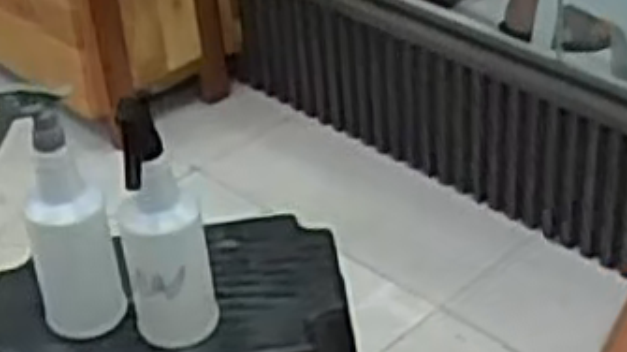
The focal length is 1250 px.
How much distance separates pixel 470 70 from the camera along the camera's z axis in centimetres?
201.2

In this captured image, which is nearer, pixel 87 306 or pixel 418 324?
pixel 87 306

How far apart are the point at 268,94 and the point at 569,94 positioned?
0.829 m

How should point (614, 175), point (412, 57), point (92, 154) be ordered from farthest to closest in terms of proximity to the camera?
point (92, 154) → point (412, 57) → point (614, 175)

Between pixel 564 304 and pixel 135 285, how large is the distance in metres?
0.885

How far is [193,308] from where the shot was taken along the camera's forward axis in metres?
1.361

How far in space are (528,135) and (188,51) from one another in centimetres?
75.6

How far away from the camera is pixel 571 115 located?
1.924 meters

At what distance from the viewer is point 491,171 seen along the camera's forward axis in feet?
6.979

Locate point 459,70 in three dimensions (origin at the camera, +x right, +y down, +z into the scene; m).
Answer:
(0.240, -0.174, 2.048)

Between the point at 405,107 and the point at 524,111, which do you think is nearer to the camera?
the point at 524,111

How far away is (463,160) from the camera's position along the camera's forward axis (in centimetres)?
216.6

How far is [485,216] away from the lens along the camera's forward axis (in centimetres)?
217.7

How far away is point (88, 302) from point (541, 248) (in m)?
0.950

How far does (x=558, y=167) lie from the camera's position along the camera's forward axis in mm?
2009

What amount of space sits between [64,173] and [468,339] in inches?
33.25

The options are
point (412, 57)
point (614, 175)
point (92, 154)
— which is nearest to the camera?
point (614, 175)

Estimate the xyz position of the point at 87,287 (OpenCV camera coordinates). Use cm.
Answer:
(-24.1, 11.9, 137.6)

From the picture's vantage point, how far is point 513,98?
6.510ft

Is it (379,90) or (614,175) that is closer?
(614,175)

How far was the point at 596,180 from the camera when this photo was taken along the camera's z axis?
1.935m

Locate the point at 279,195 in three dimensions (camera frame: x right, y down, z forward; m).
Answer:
(-0.059, 0.035, 2.263)

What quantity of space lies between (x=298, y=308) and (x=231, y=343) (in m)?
0.083
